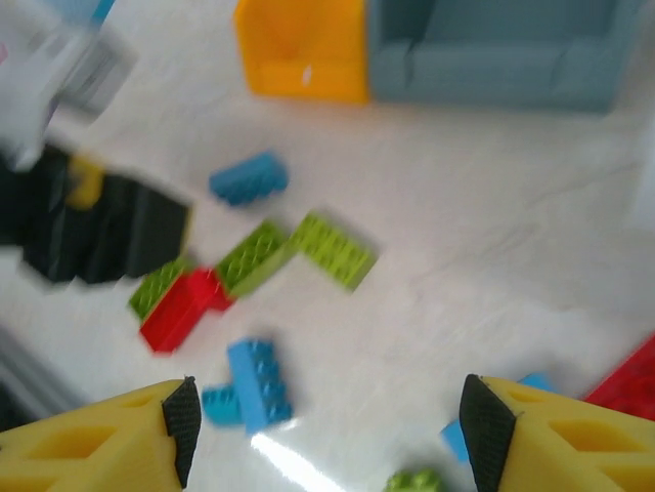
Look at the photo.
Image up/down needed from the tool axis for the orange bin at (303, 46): up
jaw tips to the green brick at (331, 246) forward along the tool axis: 202 millimetres
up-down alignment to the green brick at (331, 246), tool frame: down 59 millimetres
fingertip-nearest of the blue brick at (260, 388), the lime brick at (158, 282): the blue brick
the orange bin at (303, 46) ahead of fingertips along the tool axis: 373 millimetres
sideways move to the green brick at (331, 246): right 4 millimetres
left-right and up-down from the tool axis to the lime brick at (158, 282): left 150 millimetres, down 114 millimetres
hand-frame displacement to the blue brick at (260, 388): left 45 millimetres, down 139 millimetres, forward 139 millimetres
